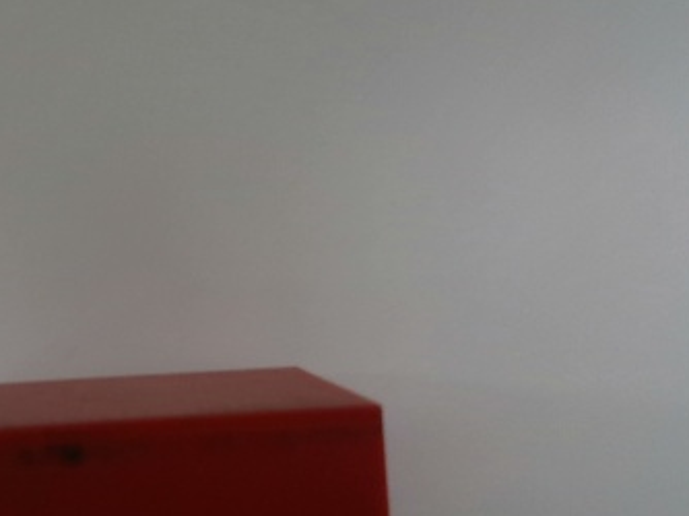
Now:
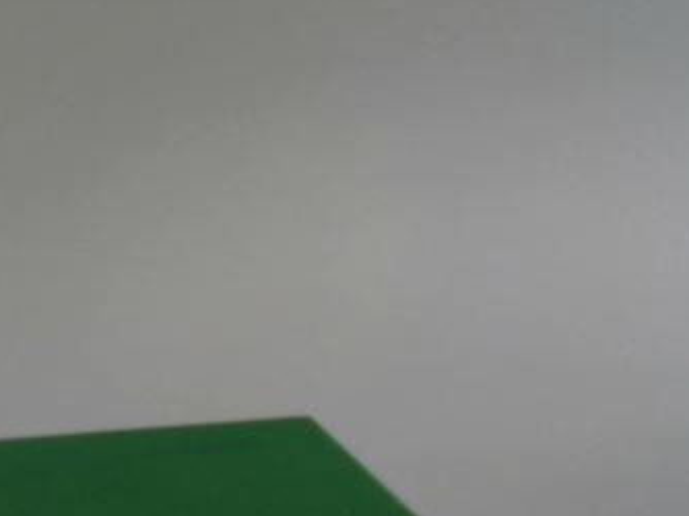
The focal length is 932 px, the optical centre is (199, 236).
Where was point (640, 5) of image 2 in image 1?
out of view
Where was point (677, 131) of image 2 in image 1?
out of view
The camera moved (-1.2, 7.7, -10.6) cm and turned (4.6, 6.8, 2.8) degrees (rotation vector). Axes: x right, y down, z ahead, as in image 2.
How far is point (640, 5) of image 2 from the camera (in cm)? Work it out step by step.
In image 1: out of view, so can't triangulate
Depth by eye ≈ 26.3 cm
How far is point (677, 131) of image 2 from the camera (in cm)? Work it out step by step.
In image 1: out of view, so can't triangulate
Depth by eye ≈ 26.1 cm
